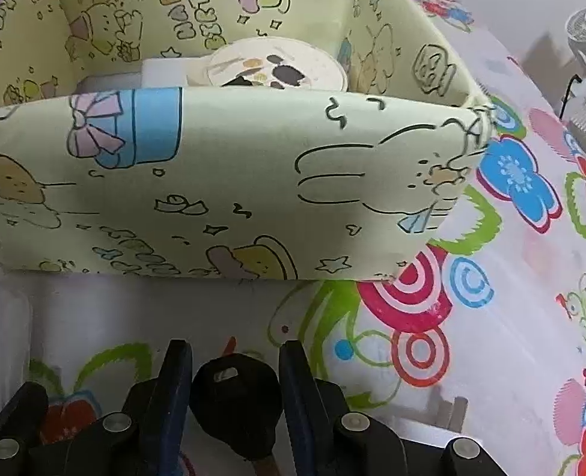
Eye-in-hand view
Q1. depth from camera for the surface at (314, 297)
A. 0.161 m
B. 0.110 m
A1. A. 0.161 m

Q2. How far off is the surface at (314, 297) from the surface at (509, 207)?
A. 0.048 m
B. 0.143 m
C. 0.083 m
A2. B. 0.143 m

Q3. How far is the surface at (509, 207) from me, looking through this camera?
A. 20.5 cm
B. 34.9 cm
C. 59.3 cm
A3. A. 20.5 cm

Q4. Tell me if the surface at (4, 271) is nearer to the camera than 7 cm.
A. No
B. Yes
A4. A. No

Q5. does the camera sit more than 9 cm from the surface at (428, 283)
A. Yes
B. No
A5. A. Yes

